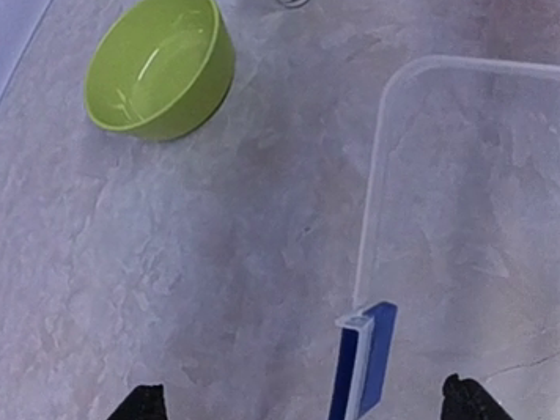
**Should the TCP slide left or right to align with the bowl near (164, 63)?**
left

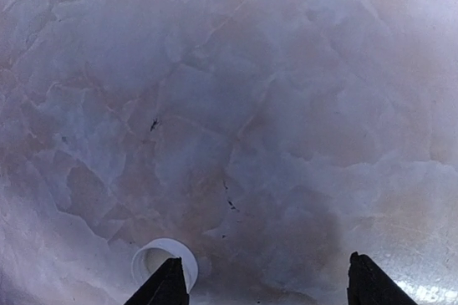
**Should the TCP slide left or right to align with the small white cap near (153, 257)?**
left

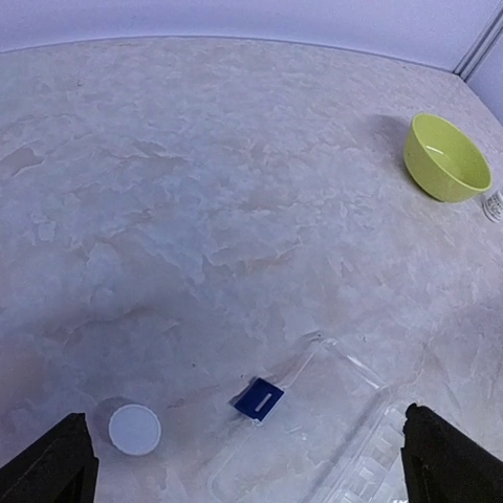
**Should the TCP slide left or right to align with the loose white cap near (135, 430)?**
left

